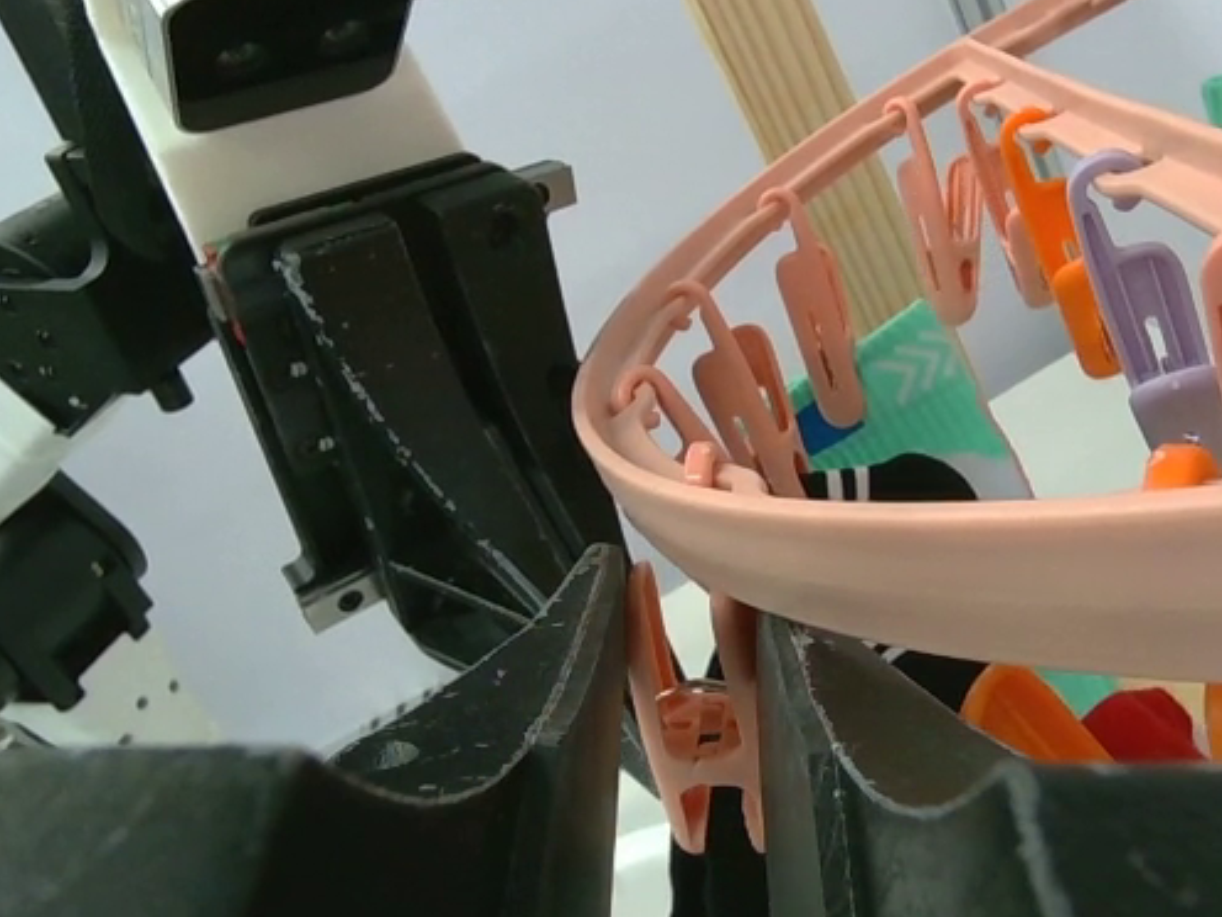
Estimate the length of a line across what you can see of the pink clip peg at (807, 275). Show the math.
Physical span ≈ 5.5 cm
Endpoints: (779, 188), (856, 422)
Span in pixels = √((856 - 779)² + (422 - 188)²) = 246 px
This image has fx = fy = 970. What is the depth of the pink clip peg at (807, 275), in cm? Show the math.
Depth = focal length × physical span / span in pixels = 970 × 5.5 / 246 = 21.7 cm
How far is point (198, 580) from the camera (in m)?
0.852
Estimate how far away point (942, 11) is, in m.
0.798
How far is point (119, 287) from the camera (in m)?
0.262
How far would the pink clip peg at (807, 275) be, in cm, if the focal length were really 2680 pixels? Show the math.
Depth = focal length × physical span / span in pixels = 2680 × 5.5 / 246 = 59.9 cm
